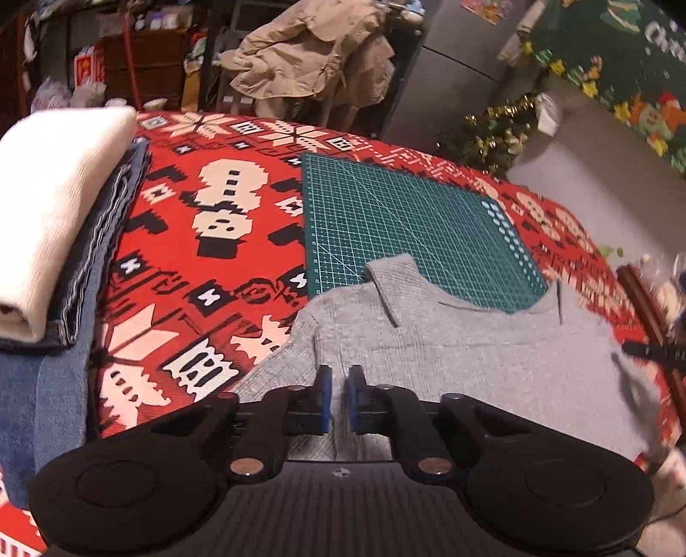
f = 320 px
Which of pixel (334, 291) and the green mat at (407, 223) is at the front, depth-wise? pixel (334, 291)
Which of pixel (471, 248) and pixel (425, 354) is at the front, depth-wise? pixel (425, 354)
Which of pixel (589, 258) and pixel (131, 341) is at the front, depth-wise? pixel (131, 341)
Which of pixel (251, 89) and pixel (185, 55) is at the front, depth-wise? pixel (251, 89)
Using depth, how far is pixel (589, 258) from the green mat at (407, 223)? 16.2 inches
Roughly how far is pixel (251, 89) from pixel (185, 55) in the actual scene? 31.7 inches
